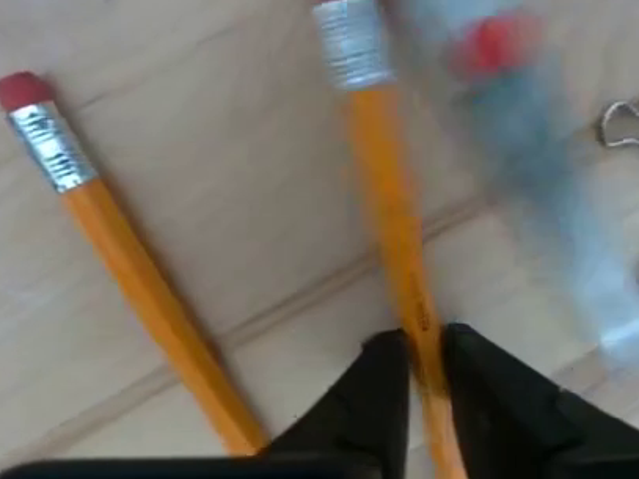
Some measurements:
which of pixel column 52, row 46 and pixel column 434, row 465 does the camera see from farther away
Format: JSON Answer: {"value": "pixel column 434, row 465"}
Distance of pixel column 52, row 46 relative to pixel column 145, row 21? I need it in centimetres. Format: JSON Answer: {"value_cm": 1.5}
Is distance camera to pixel column 145, row 21 smaller than 20 centimeters? Format: JSON Answer: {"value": true}
